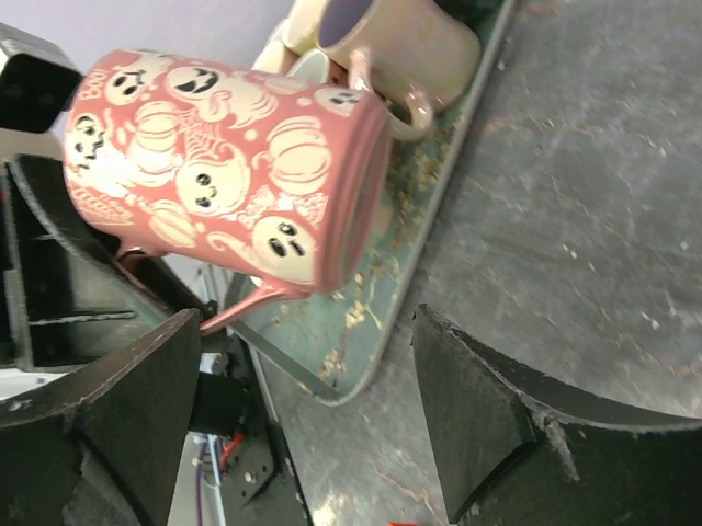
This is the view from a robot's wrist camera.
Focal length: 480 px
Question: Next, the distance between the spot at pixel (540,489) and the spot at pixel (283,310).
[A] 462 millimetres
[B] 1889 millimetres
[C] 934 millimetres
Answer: A

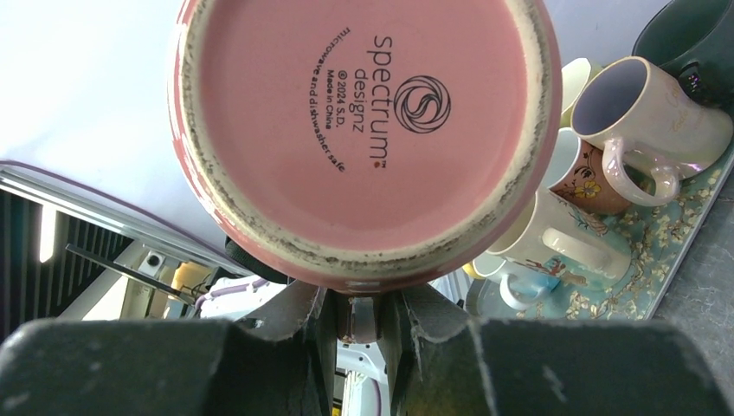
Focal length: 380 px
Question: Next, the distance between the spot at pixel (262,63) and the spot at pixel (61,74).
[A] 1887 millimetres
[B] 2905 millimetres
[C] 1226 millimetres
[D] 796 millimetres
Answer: D

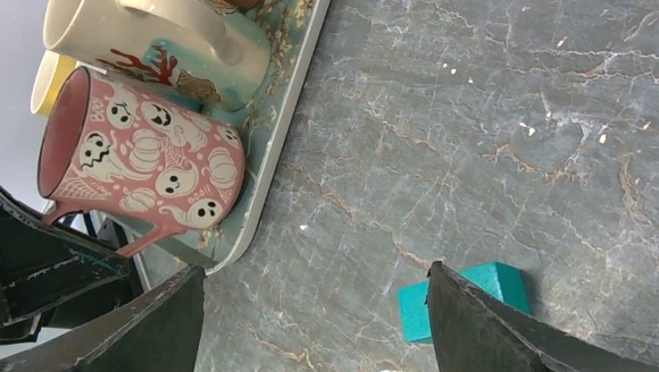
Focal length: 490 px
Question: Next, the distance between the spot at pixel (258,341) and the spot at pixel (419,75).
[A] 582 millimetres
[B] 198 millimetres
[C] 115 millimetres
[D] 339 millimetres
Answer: B

